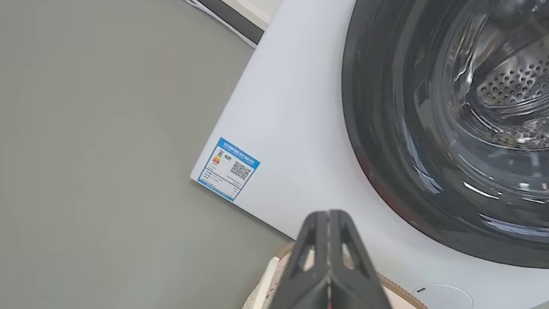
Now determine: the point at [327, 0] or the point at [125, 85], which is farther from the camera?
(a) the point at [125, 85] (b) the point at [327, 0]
(a) the point at [125, 85]
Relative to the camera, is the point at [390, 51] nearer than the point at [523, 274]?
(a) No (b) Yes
(b) Yes
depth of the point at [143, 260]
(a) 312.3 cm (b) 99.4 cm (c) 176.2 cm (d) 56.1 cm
(d) 56.1 cm
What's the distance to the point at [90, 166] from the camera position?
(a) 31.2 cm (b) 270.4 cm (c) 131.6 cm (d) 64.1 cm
(d) 64.1 cm
